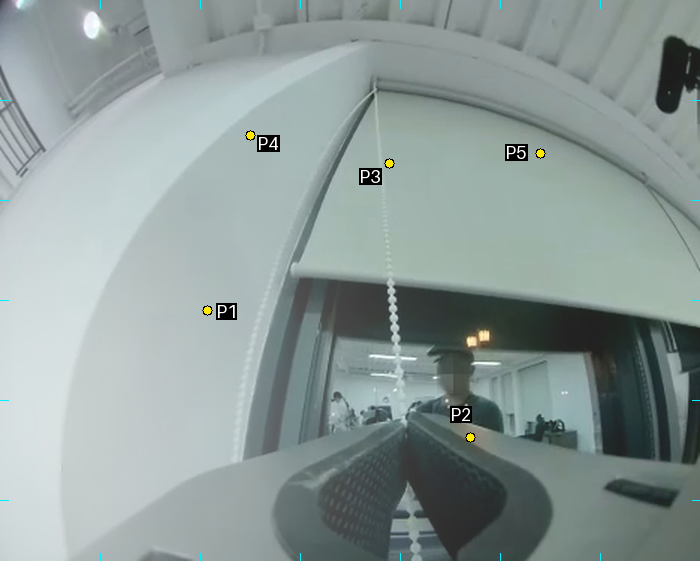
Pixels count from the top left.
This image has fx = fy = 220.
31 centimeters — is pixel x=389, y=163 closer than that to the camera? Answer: No.
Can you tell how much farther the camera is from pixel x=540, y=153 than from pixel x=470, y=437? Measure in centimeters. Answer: Around 50.1 centimeters.
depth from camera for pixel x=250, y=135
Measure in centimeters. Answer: Around 24.7 centimeters.
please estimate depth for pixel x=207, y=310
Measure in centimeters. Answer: Around 21.7 centimeters.
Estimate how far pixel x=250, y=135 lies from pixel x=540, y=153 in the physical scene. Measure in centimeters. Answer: Around 86.4 centimeters.
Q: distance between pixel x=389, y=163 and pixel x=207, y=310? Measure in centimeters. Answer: Around 47.1 centimeters.
